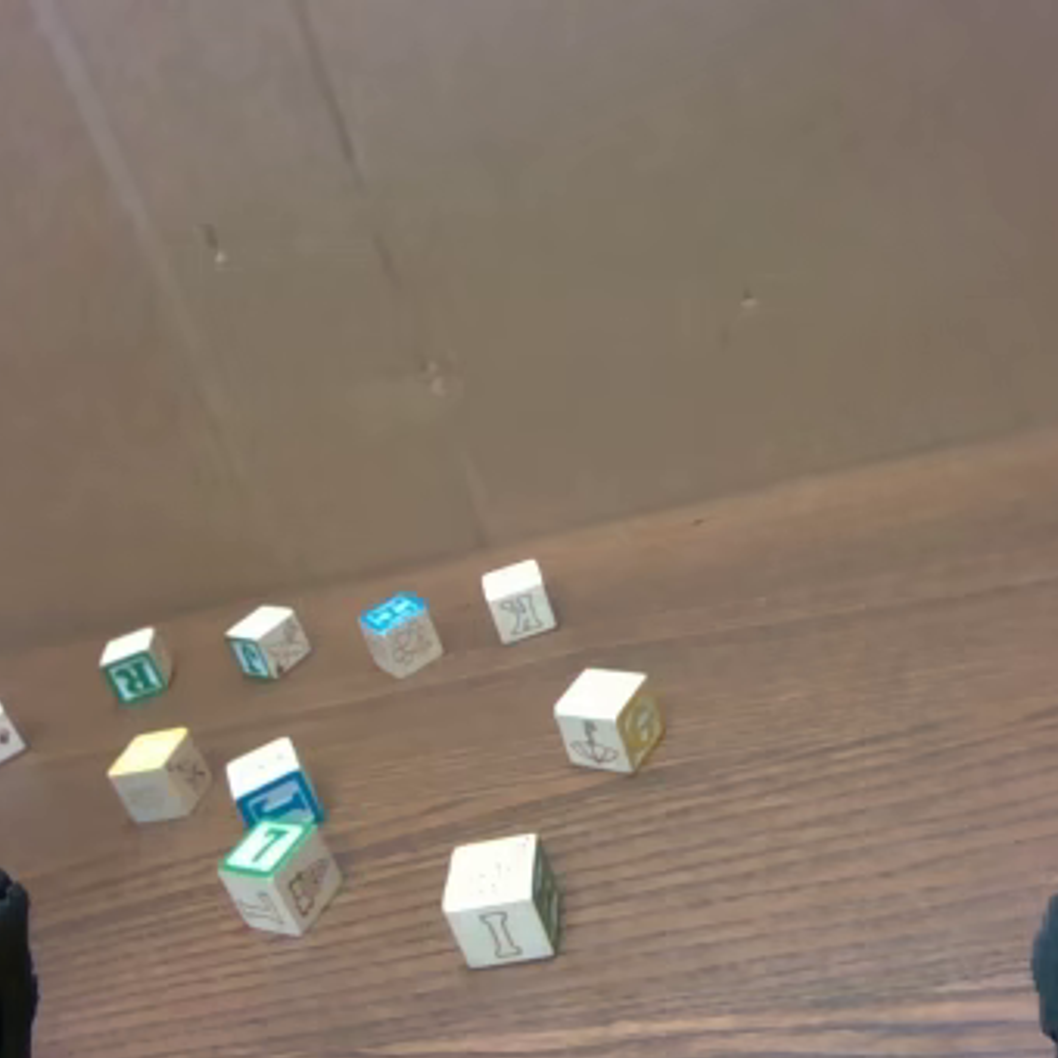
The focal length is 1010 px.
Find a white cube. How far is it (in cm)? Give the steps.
Position in the image: (499, 891)
Edge pixels: (490, 840), (511, 963)
Size in the image = sqrt((511 - 490)^2 + (963 - 840)^2) = 125 px
True size: about 4.0 cm
Distance from the camera = focal length * true size / size in the image = 1010 * 4.0 / 125 = 32.3 cm
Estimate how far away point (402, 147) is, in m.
0.560
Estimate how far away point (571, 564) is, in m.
0.602
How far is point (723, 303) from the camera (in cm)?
57.9
